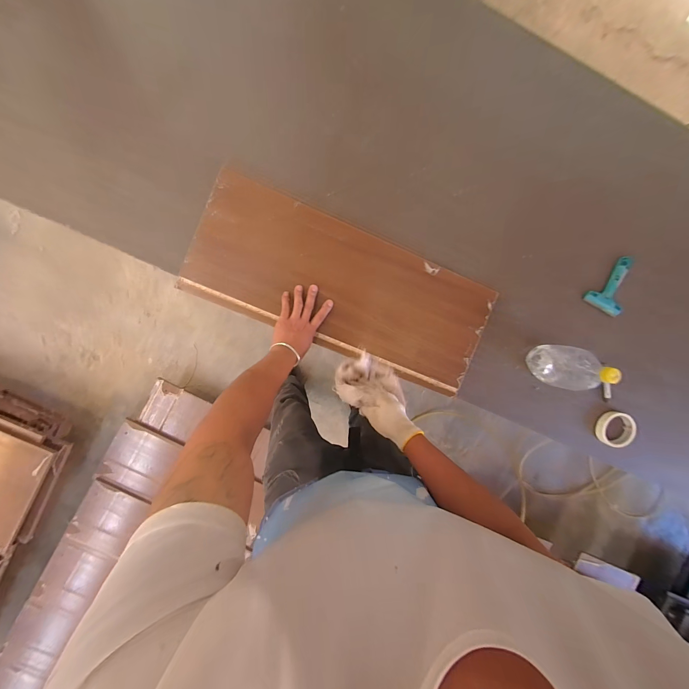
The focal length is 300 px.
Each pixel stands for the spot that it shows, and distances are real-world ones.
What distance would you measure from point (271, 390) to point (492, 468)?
4.438ft

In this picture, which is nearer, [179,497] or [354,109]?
[179,497]

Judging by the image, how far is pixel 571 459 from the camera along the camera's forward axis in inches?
56.44

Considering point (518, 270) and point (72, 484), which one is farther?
point (72, 484)

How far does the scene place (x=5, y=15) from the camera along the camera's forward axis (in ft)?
1.905

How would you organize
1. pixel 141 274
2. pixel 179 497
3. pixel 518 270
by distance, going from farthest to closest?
1. pixel 141 274
2. pixel 518 270
3. pixel 179 497

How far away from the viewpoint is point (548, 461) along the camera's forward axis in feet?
4.639

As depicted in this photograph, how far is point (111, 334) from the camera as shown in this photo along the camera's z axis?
4.051 feet

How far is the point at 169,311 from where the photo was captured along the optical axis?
1235 mm

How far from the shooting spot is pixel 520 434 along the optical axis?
53.73 inches

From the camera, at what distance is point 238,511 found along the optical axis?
11.58 inches

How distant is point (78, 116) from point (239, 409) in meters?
0.693

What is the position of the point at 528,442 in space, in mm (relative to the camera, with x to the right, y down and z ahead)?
(855, 456, 1385)

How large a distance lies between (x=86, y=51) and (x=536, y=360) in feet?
3.907

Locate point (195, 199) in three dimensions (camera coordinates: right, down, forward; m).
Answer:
(-0.318, -0.310, 0.636)

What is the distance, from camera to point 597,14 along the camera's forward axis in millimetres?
1259

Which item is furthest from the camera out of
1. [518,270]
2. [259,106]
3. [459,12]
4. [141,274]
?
[141,274]

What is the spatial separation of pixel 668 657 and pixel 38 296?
5.969 feet

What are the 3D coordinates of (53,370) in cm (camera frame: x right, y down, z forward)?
(-117.8, 10.5, 120.4)

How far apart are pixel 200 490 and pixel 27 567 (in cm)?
164.3

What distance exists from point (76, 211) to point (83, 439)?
1.070 meters

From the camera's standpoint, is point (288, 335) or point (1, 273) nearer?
point (288, 335)

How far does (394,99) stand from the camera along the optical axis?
0.666m
